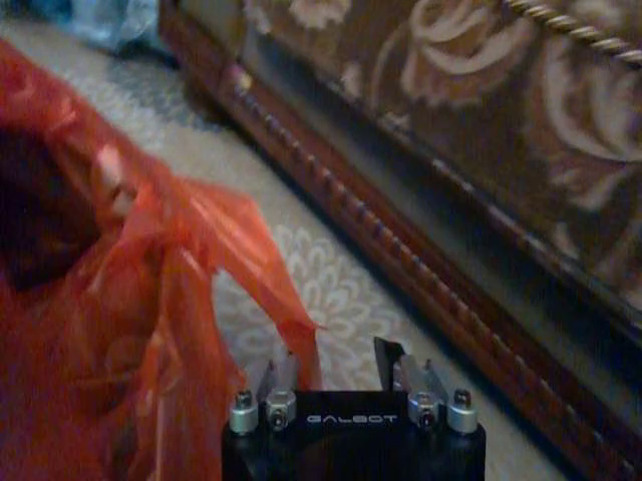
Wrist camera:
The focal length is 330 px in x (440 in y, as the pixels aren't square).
what's the real distance the spot at (290,20) to the spot at (488,340)
Report lengths in cm. Return JSON.
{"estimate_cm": 49.4}
what's the real distance the spot at (173,151) to the spot at (330,230)
Report lengths in cm. Return JSON.
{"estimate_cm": 36.7}
what's the real distance the spot at (607,281) to the spot at (594,175)
Report lengths in cm. Return JSON.
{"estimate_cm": 8.7}
Answer this for the image: the spot at (607,281) closer to the camera than the spot at (488,340)? Return JSON.
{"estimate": true}
Say the depth of the spot at (290,20). Report lengths in cm. Return JSON.
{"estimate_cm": 50.5}
Estimate how far from the lens the spot at (594,175) is. Report lengths in cm. Return JSON.
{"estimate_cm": 34.5}
Tell me by how much the spot at (173,151) is farther from the camera than the spot at (611,335). Report lengths in cm. Return JSON.
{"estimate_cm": 26.1}
